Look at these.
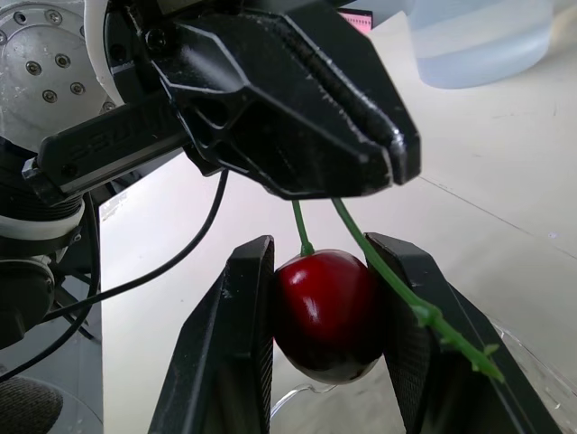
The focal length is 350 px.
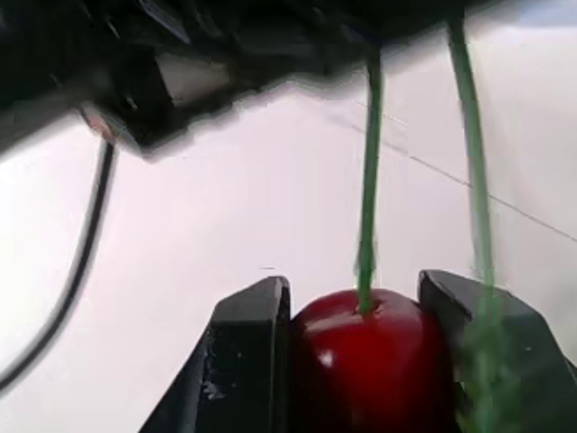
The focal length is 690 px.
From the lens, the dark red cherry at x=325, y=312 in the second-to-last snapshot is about 0.072 meters away.
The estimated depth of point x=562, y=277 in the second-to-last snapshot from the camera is 0.238 meters.
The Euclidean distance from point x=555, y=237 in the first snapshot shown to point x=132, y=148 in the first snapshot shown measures 0.289 meters.
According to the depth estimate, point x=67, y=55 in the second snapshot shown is 0.102 meters from the camera.
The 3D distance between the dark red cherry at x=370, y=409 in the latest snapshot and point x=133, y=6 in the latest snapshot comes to 0.063 meters.
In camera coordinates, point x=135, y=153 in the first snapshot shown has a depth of 0.108 meters.
